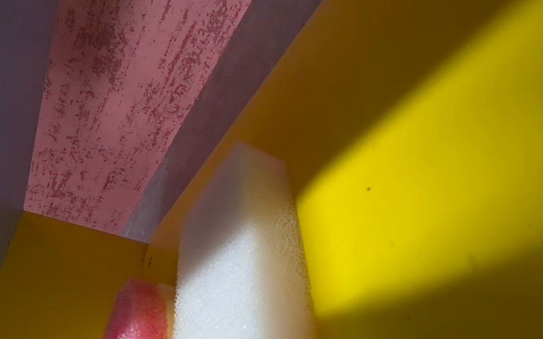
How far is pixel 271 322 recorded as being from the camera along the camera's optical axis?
4.17 inches

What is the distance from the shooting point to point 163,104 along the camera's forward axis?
0.475 meters

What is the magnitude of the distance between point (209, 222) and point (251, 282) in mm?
49

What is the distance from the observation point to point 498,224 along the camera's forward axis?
3.33 inches

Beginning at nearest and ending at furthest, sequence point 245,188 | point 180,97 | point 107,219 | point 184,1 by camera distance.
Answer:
point 245,188
point 184,1
point 180,97
point 107,219

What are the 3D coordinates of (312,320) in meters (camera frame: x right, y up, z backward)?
(0.014, -0.049, -0.118)

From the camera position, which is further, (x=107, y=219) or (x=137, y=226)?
(x=107, y=219)

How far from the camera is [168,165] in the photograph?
1.466ft

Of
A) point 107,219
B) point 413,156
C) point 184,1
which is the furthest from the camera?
point 107,219

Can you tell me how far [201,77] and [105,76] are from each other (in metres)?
0.118

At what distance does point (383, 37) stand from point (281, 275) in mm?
94

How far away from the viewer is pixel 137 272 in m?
0.349

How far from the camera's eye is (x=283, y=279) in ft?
0.397

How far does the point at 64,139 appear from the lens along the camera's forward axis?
1.627 feet

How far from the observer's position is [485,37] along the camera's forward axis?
106 mm

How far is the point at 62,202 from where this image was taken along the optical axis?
0.593 meters

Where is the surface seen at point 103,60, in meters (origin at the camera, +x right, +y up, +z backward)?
(-0.201, 0.119, -0.420)

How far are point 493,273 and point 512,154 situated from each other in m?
0.027

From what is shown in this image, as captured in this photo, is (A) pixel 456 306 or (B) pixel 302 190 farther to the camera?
(B) pixel 302 190

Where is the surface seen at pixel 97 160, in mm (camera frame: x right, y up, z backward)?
(-272, 12, -531)

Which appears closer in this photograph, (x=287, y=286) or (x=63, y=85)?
(x=287, y=286)

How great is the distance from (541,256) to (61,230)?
1.201 ft

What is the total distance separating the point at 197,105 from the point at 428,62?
1.072 ft
